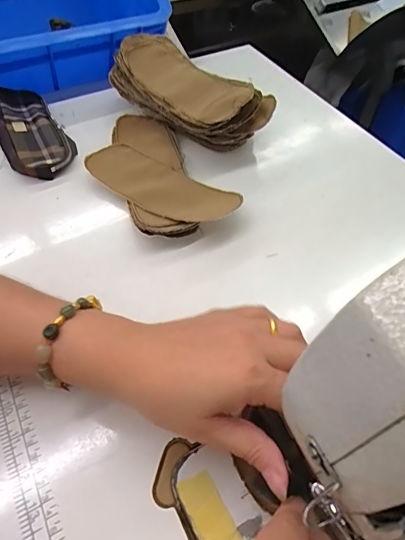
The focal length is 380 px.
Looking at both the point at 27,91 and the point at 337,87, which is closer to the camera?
the point at 27,91

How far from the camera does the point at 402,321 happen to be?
9.4 centimetres

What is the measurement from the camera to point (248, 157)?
0.483 m

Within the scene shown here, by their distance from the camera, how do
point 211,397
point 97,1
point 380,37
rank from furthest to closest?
point 380,37 > point 97,1 > point 211,397

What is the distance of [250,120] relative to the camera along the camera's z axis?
0.440 metres

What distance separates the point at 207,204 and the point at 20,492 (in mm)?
294

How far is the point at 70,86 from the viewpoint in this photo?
55.9 cm

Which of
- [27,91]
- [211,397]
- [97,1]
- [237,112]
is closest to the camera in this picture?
[211,397]

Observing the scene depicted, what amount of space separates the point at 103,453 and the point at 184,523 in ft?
0.241

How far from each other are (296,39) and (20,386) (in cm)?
191.2

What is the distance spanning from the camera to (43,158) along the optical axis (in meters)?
0.435

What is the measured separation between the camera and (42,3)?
2.415ft

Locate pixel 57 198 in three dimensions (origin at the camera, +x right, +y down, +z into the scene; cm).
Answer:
(-16.3, -8.0, 42.7)

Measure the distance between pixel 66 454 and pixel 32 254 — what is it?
19.9cm

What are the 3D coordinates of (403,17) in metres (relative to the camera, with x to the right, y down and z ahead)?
(0.589, -0.740, 1.119)

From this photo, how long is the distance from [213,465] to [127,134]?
1.250 feet

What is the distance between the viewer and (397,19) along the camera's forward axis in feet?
3.634

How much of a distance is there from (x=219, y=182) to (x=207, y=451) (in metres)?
0.292

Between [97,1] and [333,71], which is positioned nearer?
[97,1]

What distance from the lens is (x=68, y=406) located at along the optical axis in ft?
0.963

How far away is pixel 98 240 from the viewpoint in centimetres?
38.6

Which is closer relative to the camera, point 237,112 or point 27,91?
point 237,112

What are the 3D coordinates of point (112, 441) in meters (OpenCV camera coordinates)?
(-0.067, 0.126, 0.282)
